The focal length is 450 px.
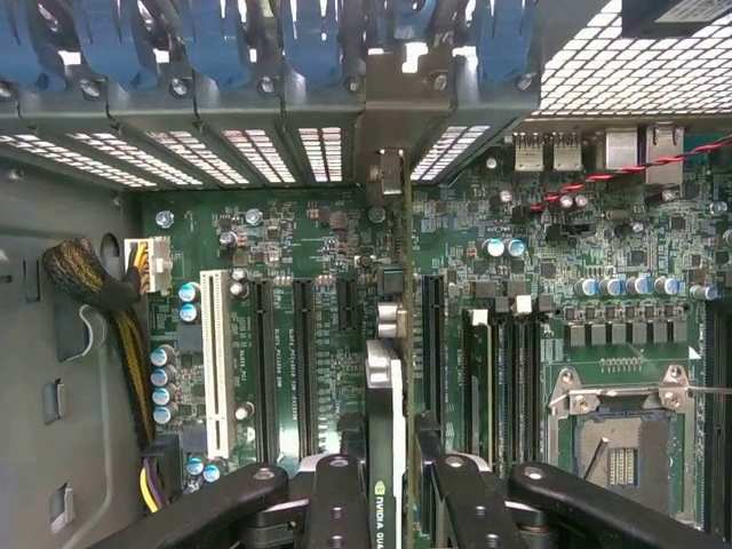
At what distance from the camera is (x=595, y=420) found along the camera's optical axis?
22.1 cm

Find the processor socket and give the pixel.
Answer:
[623, 435]

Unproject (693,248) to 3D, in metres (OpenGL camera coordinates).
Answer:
(0.164, 0.016, -0.222)

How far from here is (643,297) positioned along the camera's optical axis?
0.726 ft

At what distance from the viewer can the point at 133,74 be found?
0.096 meters

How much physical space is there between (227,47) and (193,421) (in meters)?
0.176

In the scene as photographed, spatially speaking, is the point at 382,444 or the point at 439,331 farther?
the point at 439,331

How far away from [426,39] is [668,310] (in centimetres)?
19.4

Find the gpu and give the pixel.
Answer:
[388,379]

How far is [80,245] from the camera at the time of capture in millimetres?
148

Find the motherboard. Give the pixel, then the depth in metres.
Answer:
[287,240], 0.213 metres

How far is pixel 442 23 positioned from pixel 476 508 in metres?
0.100

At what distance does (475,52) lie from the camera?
0.102m

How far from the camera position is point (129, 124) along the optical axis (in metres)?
0.112

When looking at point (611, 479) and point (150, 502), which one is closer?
point (150, 502)

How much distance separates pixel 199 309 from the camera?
20.8cm

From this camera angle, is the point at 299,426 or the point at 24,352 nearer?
the point at 24,352

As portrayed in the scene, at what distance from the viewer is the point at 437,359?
8.48 inches

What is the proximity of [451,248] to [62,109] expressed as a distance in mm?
161

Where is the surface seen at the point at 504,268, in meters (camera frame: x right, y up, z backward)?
(0.068, 0.006, -0.218)
